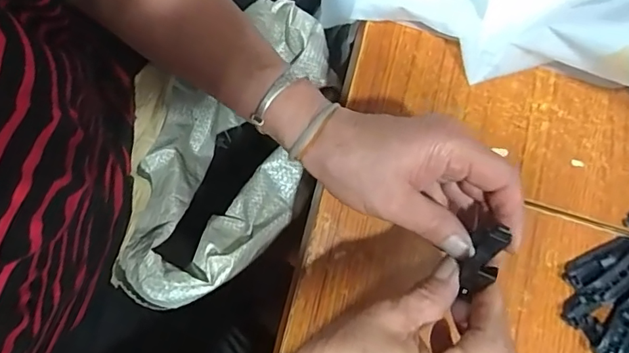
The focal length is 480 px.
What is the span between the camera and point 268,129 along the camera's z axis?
31.0cm

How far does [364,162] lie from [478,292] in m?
0.099

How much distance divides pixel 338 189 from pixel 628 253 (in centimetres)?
27.0

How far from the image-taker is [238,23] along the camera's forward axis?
0.310 m

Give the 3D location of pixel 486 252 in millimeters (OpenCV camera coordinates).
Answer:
(101, 44, 309)

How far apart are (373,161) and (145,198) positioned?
0.881 ft

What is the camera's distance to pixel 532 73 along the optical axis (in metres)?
0.438

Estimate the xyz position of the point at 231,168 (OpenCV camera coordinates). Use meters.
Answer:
(-0.147, -0.016, 0.821)

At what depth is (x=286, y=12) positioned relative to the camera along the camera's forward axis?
52.1 centimetres

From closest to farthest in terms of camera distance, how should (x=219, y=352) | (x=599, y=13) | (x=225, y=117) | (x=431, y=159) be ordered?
(x=431, y=159), (x=599, y=13), (x=219, y=352), (x=225, y=117)

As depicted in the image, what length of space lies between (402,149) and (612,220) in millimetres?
258

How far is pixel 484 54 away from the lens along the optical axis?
1.420 ft

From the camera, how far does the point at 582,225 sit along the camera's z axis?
437 millimetres

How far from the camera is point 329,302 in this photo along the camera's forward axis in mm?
393

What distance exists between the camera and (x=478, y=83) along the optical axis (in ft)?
1.400

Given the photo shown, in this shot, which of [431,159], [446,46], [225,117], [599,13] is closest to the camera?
[431,159]

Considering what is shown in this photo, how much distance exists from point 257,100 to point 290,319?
181mm

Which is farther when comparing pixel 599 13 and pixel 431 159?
pixel 599 13

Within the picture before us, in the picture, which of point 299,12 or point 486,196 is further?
point 299,12

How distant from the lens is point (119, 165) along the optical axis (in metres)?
0.434

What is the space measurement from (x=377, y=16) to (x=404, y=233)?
7.17 inches

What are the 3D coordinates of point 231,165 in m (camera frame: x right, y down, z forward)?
(-0.147, -0.021, 0.823)

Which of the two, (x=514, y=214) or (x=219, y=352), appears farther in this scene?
(x=219, y=352)
